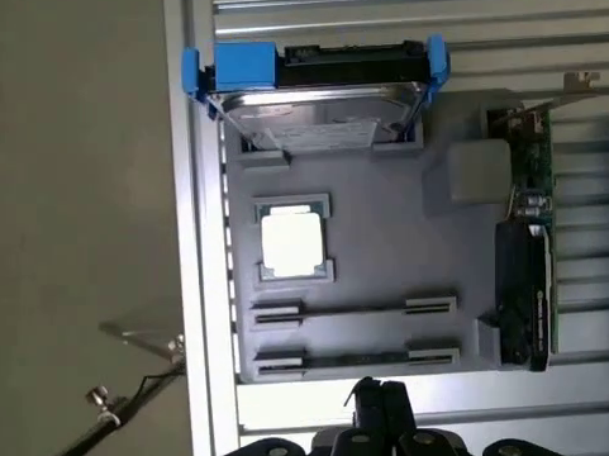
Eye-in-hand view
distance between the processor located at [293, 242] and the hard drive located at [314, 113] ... 5.0in
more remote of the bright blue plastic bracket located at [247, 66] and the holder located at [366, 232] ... the holder
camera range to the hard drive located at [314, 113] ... 9.6in
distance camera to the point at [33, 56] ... 51.6in
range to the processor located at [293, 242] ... 13.9in
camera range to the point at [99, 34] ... 50.9in
